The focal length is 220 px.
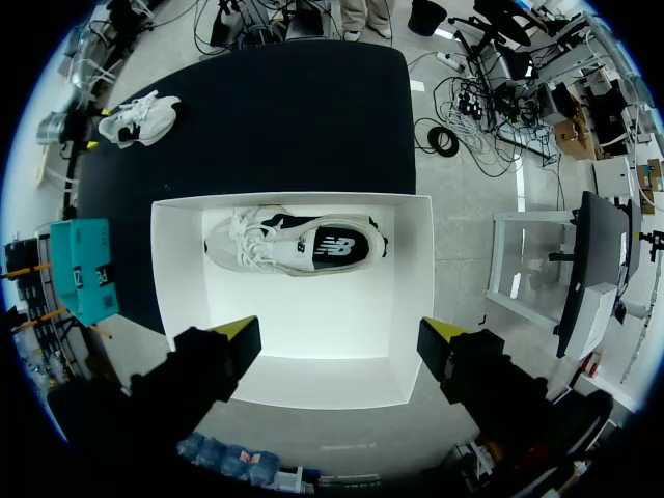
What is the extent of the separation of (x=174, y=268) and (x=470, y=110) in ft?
5.464

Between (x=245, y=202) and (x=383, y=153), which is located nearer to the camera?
(x=245, y=202)

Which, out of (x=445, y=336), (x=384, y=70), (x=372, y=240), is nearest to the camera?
(x=445, y=336)

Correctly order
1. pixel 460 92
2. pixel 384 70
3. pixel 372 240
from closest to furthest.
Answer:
pixel 372 240
pixel 384 70
pixel 460 92

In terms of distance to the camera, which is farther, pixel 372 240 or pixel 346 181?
pixel 346 181

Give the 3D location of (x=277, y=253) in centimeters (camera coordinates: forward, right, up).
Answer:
(28.3, -7.8, -1.2)

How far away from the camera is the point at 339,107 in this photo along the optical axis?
35.2 centimetres

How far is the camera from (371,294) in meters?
0.381

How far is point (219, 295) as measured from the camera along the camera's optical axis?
1.241 feet

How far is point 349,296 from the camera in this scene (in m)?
0.381

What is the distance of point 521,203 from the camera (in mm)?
1131

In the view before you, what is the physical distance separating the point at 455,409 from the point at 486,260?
1.333 meters

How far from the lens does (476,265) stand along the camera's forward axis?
1.163 m

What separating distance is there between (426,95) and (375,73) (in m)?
1.060

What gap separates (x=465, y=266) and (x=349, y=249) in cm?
113.6

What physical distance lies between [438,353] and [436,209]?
119.9cm

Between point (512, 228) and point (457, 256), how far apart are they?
501 millimetres

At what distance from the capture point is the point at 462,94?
1046 millimetres

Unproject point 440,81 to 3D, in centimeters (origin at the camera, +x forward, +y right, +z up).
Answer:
(105.4, 70.8, 111.2)

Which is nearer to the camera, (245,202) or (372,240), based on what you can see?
(372,240)

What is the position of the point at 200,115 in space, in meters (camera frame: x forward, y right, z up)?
(0.348, -0.296, 0.282)

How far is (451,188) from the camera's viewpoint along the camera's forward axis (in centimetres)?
112.3

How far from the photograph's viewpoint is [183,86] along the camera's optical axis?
33.7cm
